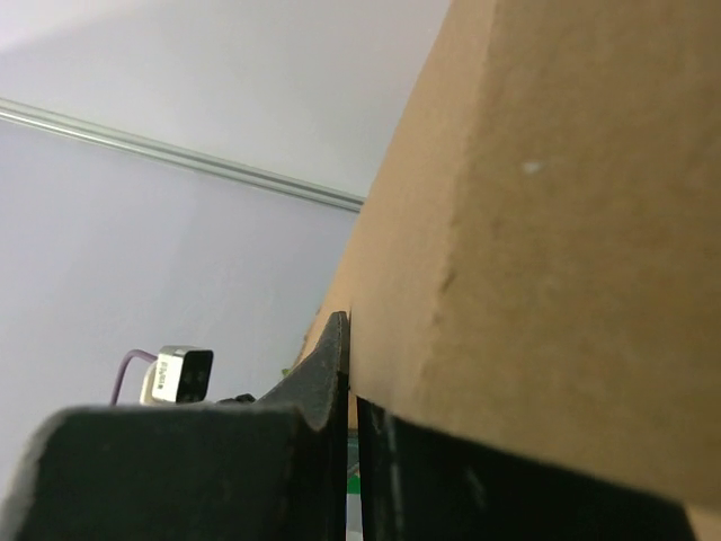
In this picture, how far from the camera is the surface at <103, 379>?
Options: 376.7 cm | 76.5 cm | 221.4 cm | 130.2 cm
76.5 cm
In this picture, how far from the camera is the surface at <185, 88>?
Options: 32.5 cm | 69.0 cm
69.0 cm
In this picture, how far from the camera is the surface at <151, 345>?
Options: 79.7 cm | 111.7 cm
79.7 cm
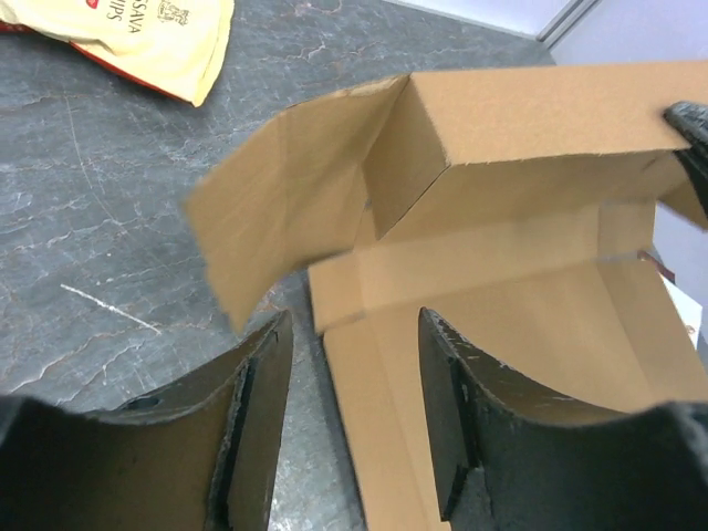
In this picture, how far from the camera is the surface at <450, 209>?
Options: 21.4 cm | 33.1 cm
33.1 cm
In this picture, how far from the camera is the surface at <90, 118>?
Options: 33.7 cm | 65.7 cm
33.7 cm
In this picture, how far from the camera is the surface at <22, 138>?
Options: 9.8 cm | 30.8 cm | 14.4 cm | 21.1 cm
30.8 cm
